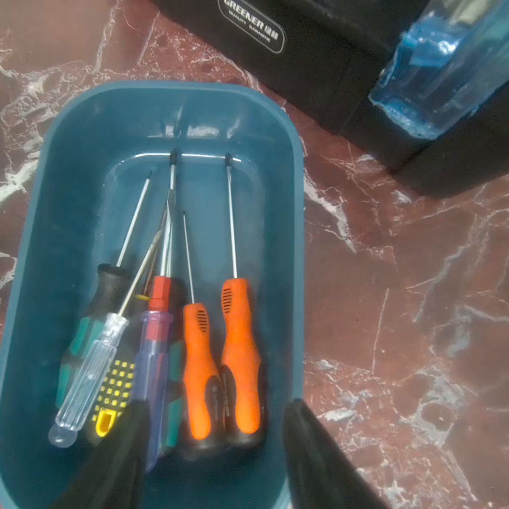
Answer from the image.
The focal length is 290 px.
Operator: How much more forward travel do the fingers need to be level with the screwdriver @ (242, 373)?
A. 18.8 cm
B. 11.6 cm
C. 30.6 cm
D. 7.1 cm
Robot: D.
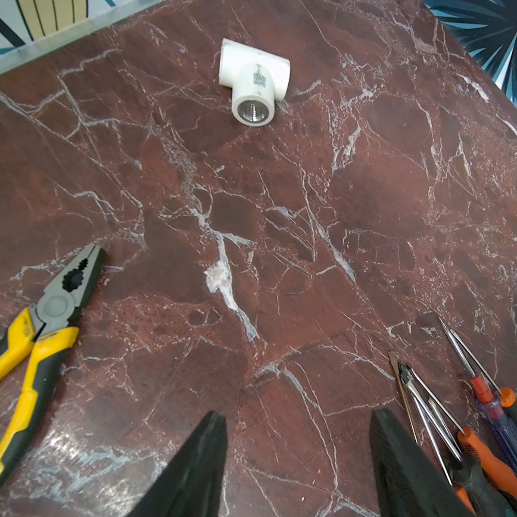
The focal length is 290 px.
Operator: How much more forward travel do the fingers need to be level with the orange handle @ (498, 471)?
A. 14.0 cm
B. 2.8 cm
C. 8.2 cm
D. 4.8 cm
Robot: C.
